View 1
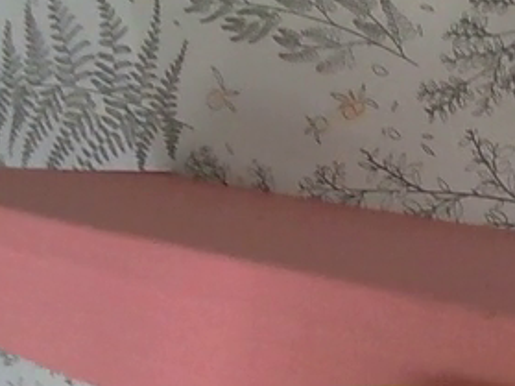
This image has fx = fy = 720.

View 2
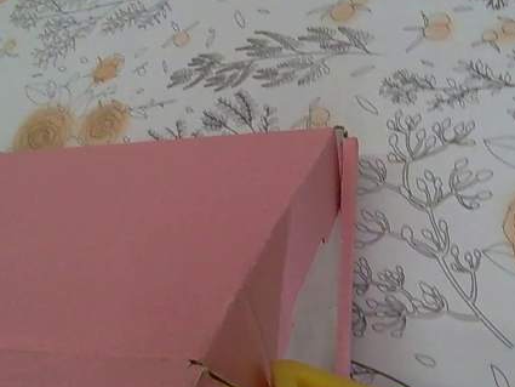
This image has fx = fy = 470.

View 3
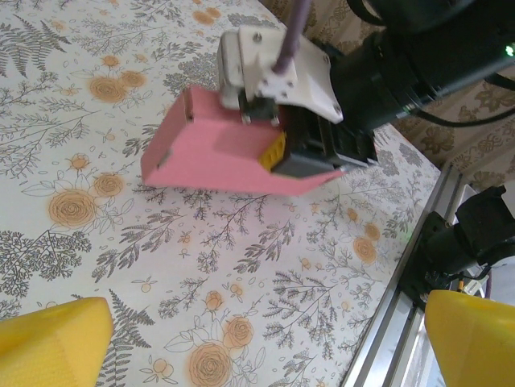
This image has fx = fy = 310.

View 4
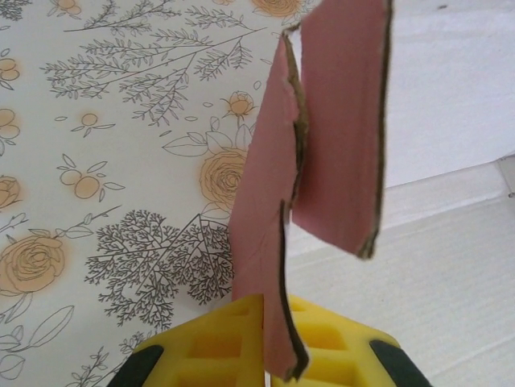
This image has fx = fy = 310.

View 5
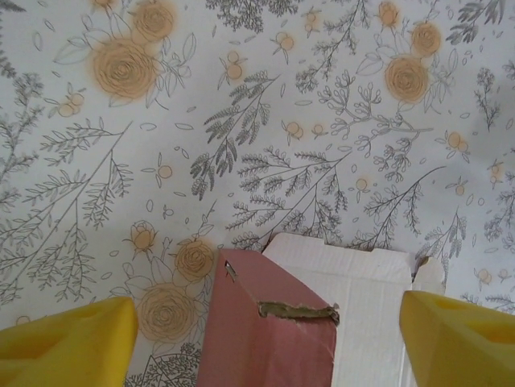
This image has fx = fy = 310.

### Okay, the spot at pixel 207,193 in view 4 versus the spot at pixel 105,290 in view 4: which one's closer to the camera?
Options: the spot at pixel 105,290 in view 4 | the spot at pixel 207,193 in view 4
the spot at pixel 105,290 in view 4

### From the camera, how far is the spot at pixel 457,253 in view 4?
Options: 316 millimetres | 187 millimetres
187 millimetres

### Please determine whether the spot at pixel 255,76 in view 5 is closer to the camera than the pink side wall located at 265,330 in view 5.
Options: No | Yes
No

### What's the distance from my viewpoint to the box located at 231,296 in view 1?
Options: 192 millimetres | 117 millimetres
117 millimetres

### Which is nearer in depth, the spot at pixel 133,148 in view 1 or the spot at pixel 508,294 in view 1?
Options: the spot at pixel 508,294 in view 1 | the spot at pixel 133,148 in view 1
the spot at pixel 508,294 in view 1

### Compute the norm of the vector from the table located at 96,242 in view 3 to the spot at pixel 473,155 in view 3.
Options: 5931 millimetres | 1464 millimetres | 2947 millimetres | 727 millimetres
727 millimetres

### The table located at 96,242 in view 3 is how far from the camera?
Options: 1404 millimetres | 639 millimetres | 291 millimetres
291 millimetres

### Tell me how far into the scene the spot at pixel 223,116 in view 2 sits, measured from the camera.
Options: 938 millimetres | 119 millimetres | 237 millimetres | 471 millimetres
237 millimetres

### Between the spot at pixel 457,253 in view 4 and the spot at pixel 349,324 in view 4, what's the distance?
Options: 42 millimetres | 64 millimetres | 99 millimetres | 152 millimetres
152 millimetres

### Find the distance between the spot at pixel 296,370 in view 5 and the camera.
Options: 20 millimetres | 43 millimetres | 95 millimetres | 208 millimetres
95 millimetres

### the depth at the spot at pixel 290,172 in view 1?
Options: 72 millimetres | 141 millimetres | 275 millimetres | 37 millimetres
275 millimetres

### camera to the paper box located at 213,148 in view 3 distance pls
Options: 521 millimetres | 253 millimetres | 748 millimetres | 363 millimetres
253 millimetres

